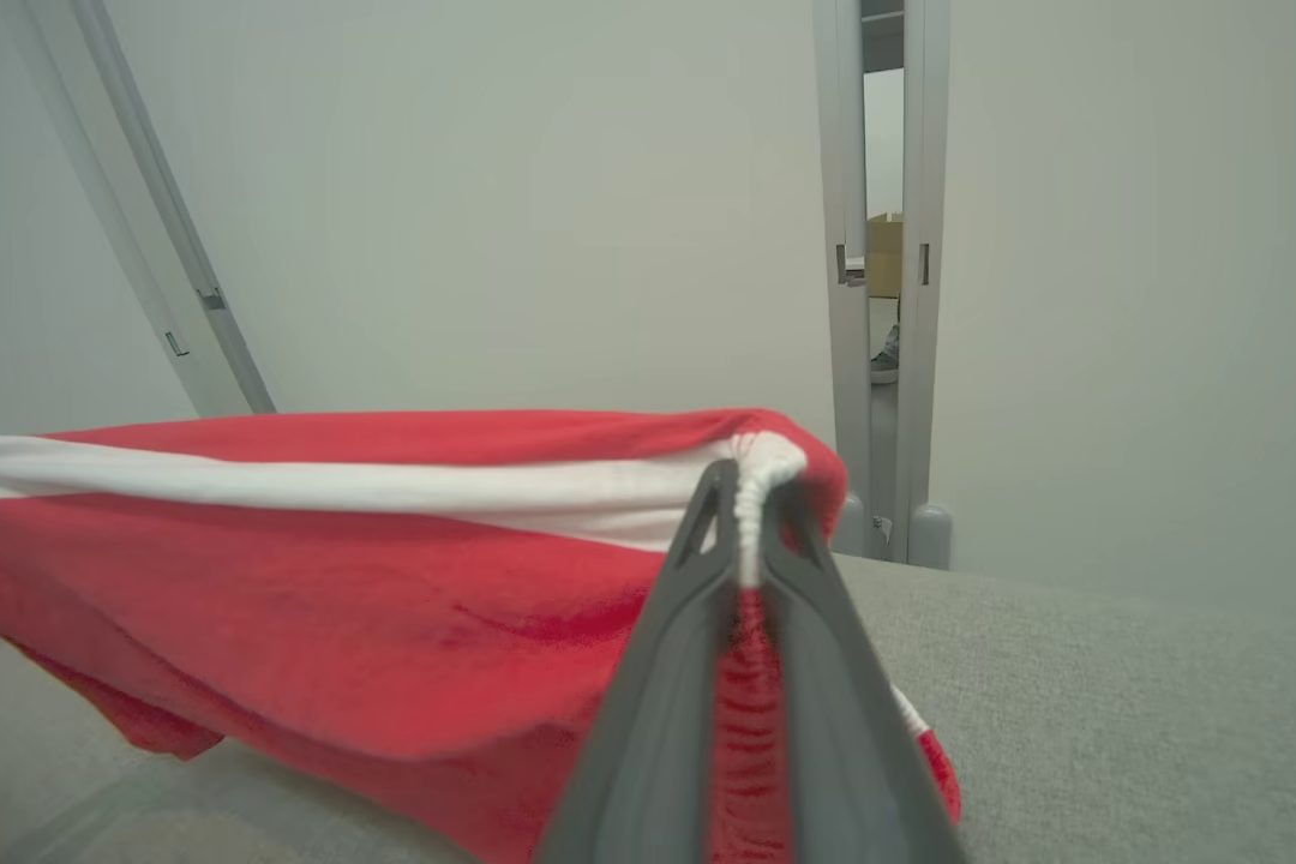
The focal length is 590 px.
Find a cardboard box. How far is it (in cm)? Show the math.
Pixel: (882, 251)
Edge pixels: (882, 298), (885, 215)
Size in the image = √((885 - 882)² + (298 - 215)²) = 83 px
Actual size ≈ 7.1 cm
Distance from the camera = focal length · actual size / size in the image = 590 · 7.1 / 83 = 50.5 cm
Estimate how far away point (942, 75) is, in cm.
44.4
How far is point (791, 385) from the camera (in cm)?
60.7
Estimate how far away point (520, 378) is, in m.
0.74
